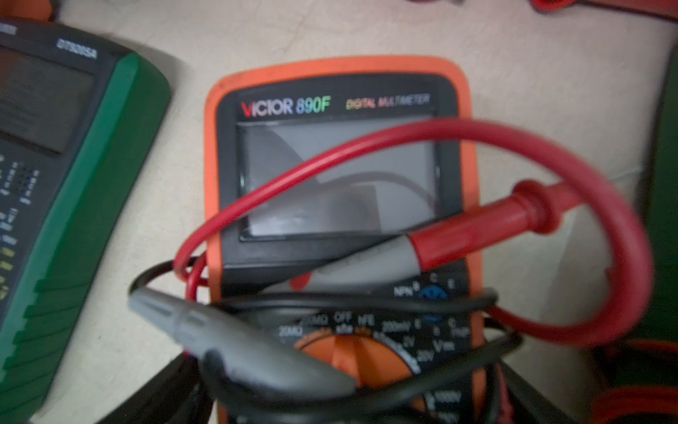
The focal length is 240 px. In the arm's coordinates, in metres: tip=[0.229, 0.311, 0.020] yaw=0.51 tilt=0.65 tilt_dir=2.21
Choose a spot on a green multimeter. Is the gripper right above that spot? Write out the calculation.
Green multimeter: at (85, 98)
Going straight down, the gripper lands at: (338, 339)
Offset right in the image ≈ -0.108 m
Offset up in the image ≈ 0.095 m
Image right, in the arm's axes = (cos(yaw), sin(yaw)) = (cos(0.51), sin(0.51)) = (0.873, 0.488)
Image up, in the arm's axes = (-sin(yaw), cos(yaw)) = (-0.488, 0.873)
Move = offset right · image right + offset up · image up = -0.108 · (0.873, 0.488) + 0.095 · (-0.488, 0.873) = (-0.141, 0.030) m
Goal = tip + move = (0.229, 0.311) + (-0.141, 0.030) = (0.088, 0.341) m
Length of the move = √((-0.141)² + 0.030²) = 0.144 m
Lined up (within 0.02 m)? 0.144 ≥ 0.02, so no
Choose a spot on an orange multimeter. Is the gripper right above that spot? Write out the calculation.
Orange multimeter: at (283, 112)
Going straight down, the gripper lands at: (338, 339)
Offset right in the image ≈ -0.012 m
Offset up in the image ≈ 0.071 m
Image right, in the arm's axes = (cos(yaw), sin(yaw)) = (cos(0.51), sin(0.51)) = (0.873, 0.488)
Image up, in the arm's axes = (-sin(yaw), cos(yaw)) = (-0.488, 0.873)
Move = offset right · image right + offset up · image up = -0.012 · (0.873, 0.488) + 0.071 · (-0.488, 0.873) = (-0.045, 0.056) m
Goal = tip + move = (0.229, 0.311) + (-0.045, 0.056) = (0.184, 0.367) m
Length of the move = √((-0.045)² + 0.056²) = 0.072 m
Lined up (within 0.02 m)? 0.072 ≥ 0.02, so no
